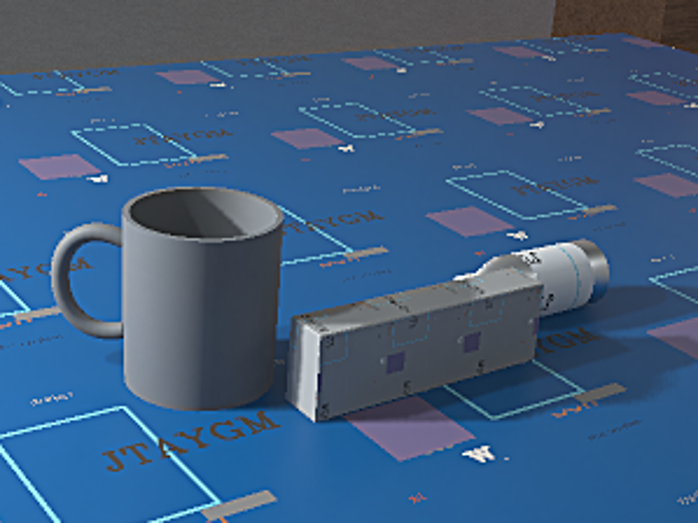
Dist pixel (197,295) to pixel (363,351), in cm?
9 centimeters
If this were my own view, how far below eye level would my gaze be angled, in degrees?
22 deg
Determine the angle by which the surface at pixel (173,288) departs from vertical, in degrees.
0 deg
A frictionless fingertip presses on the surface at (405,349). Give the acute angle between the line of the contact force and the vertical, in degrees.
90 deg
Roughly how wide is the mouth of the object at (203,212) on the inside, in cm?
8 centimeters
